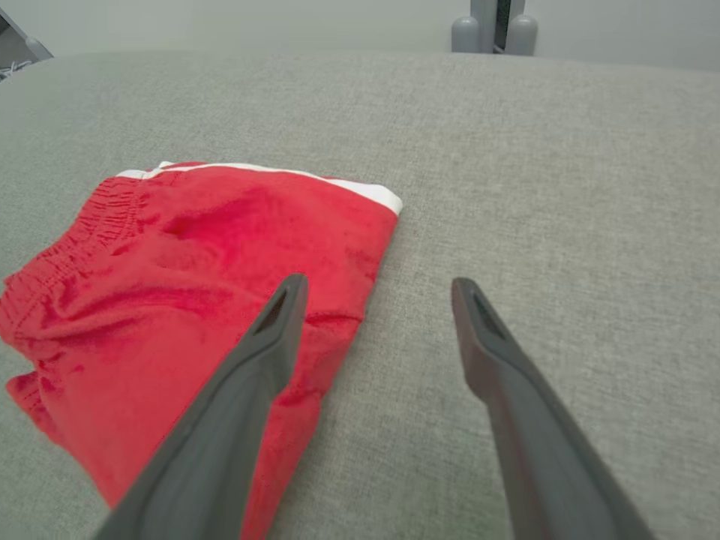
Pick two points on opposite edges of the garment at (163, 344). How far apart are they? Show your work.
Actual size ≈ 14.1 cm
Edges: (100, 492), (242, 165)
Apparent size = √((242 - 100)² + (492 - 165)²) = 357 px
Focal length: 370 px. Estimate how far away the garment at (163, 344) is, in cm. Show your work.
Distance = focal length · actual size / apparent size = 370 · 14.1 / 357 = 14.6 cm
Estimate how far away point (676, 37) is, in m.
0.440
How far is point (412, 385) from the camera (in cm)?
15.0
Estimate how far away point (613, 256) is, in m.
0.165
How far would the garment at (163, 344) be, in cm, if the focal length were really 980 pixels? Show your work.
Distance = focal length · actual size / apparent size = 980 · 14.1 / 357 = 38.7 cm
